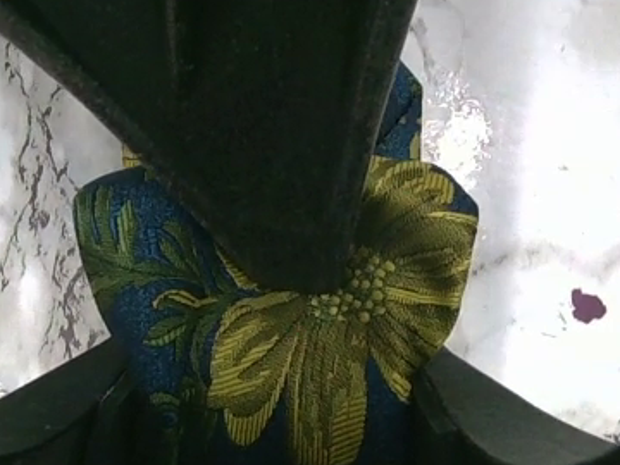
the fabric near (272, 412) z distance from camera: 9.8 cm.
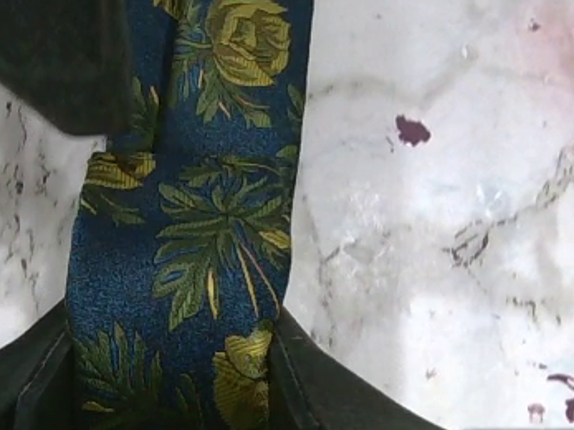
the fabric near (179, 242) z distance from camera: 11.4 cm.
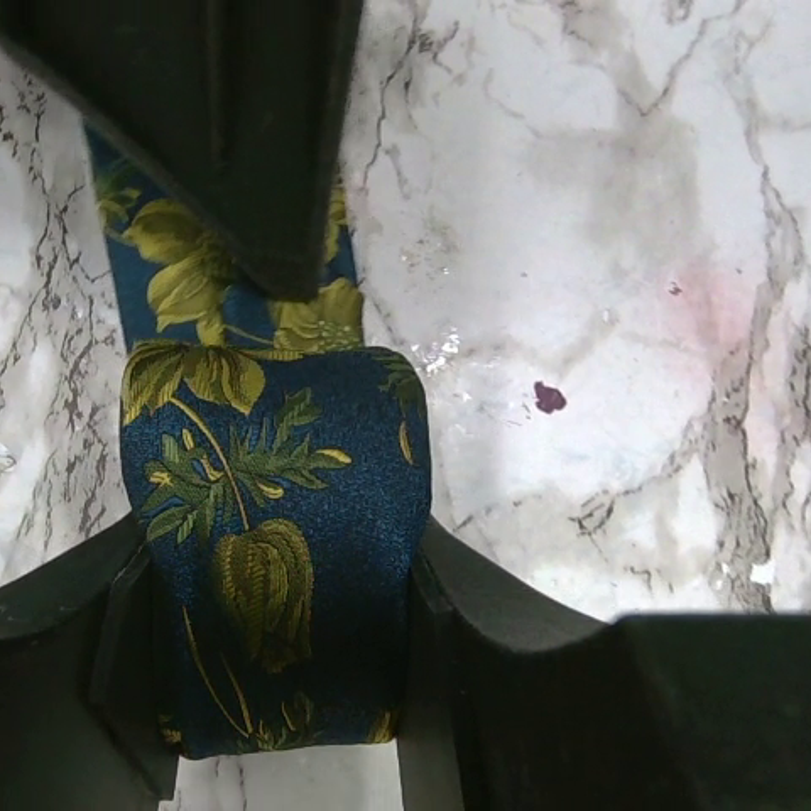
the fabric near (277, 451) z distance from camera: 9.9 cm.
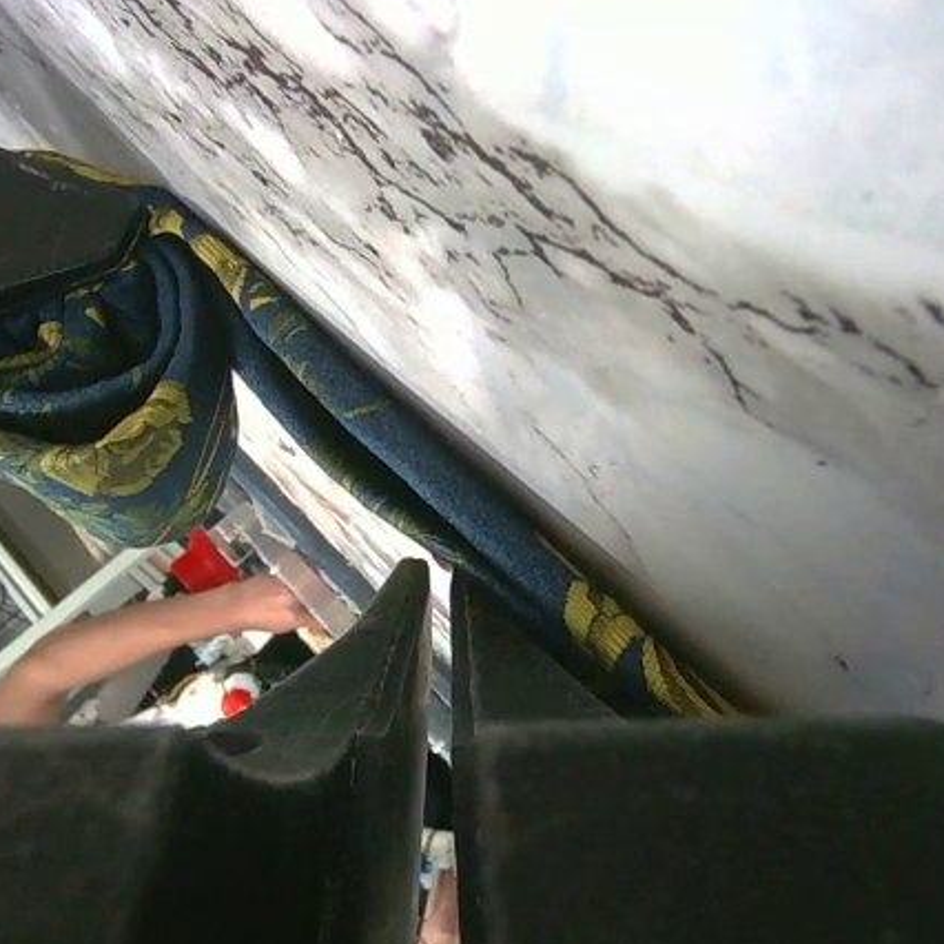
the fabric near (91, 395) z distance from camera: 12.8 cm.
